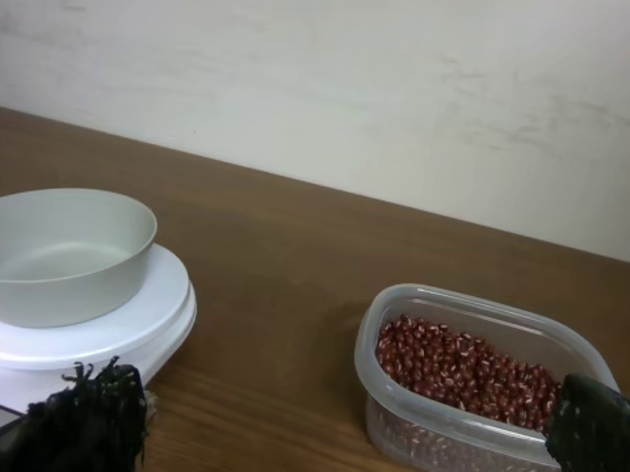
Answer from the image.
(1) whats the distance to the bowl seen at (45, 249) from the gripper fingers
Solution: 325 millimeters
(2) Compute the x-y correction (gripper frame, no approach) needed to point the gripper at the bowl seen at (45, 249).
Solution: left: 235 millimeters, down: 71 millimeters
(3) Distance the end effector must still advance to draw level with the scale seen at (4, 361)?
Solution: 119 millimeters
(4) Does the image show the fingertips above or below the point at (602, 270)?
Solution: below
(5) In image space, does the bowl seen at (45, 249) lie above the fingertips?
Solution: yes
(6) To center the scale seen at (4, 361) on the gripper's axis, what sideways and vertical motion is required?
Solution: left: 204 millimeters, down: 97 millimeters
